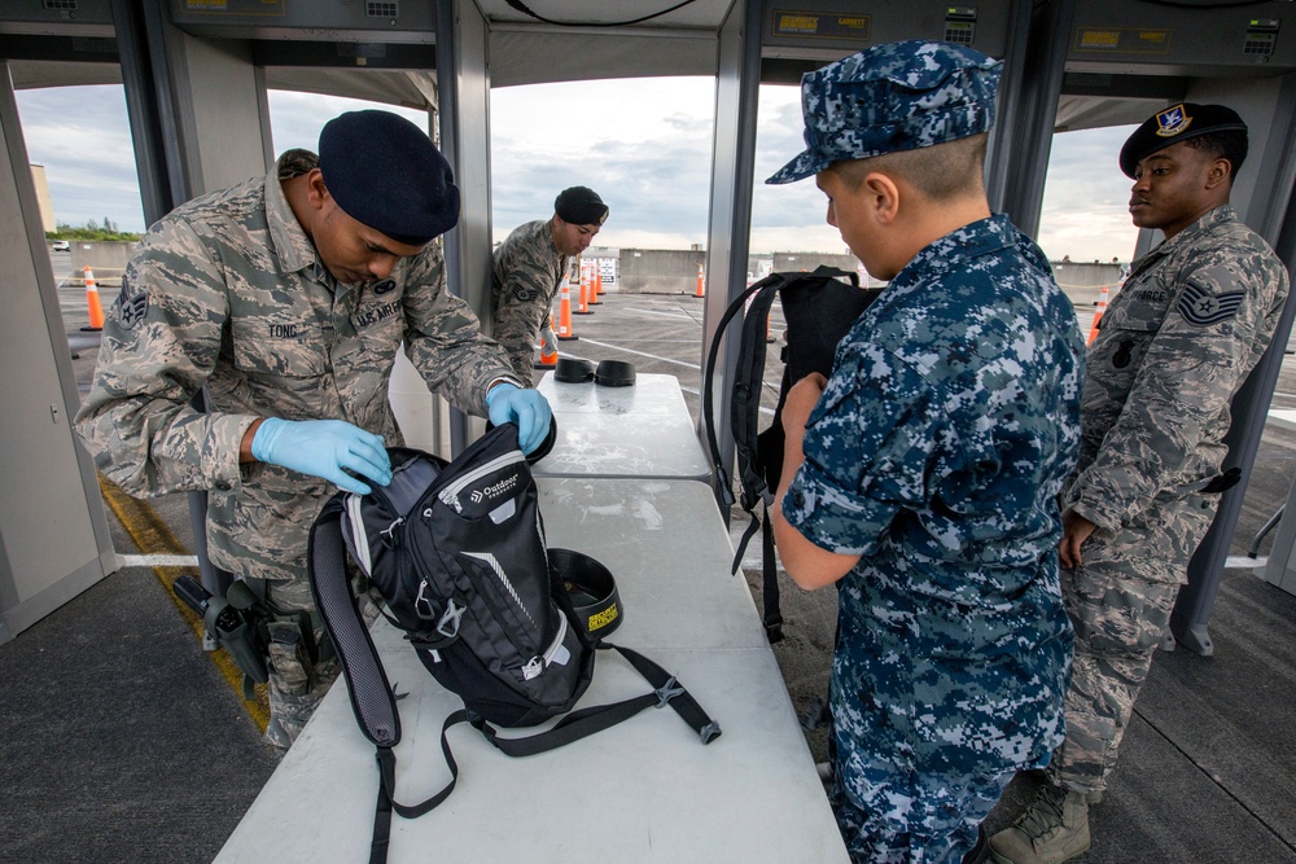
the backpack shoulder strap seen at (611,713) depth (from camera) (inches) ... 40.3
lens-to-blue latex glove seen at (324,451) distance (inches) ... 44.8
width across the blue latex glove seen at (324,451) (inches) ... 3.2
the blue digital camouflage cap seen at (893,102) length (inches) ... 10.8
